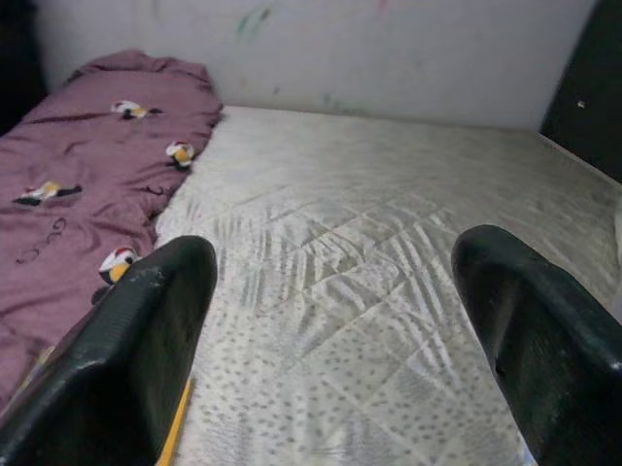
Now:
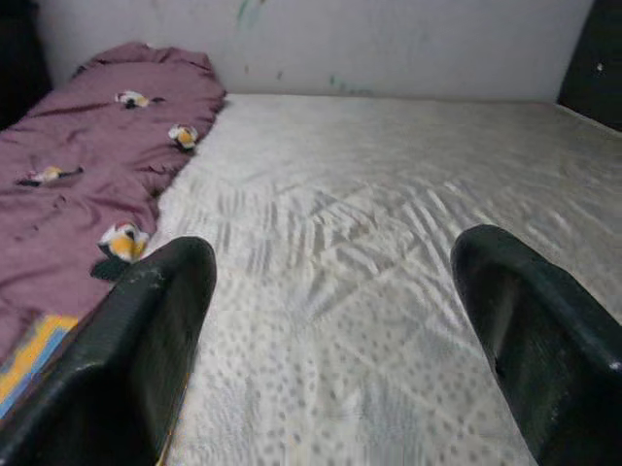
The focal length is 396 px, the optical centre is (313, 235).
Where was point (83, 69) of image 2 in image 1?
[79, 74]
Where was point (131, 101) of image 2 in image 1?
[128, 111]
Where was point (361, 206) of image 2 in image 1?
[350, 237]
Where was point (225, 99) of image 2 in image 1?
[222, 112]
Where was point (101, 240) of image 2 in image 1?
[101, 266]
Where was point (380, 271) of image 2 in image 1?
[367, 307]
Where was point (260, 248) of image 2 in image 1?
[254, 278]
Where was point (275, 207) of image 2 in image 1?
[269, 235]
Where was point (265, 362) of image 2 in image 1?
[257, 398]
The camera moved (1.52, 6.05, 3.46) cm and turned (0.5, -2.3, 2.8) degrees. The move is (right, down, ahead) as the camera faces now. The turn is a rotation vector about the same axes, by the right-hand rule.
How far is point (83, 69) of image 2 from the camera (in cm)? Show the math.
Same point in image 1: (79, 74)
Lens distortion: small
With the camera's turn undone = (79, 74) rotated by (-0.5, 2.3, -2.8) degrees = (93, 93)
Disparity in y = 93 - 69 = 24 px
Pixels from centre = 93 - 235 = -142 px
Depth = (focal length * move down - pixels from centre * move ahead) / disparity = (396 * 6.05 - (-142) * 3.46) / 24 = (2395.8 - (-491.32)) / 24 = 2887.12 / 24 = 120.3 cm
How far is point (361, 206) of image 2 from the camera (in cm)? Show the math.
Same point in image 1: (350, 237)
Lens distortion: small
With the camera's turn undone = (350, 237) rotated by (-0.5, 2.3, -2.8) degrees = (366, 238)
Disparity in y = 238 - 206 = 32 px
Pixels from centre = 238 - 235 = 3 px
Depth = (focal length * move down - pixels from centre * move ahead) / disparity = (396 * 6.05 - 3 * 3.46) / 32 = (2395.8 - 10.38) / 32 = 2385.42 / 32 = 74.5 cm
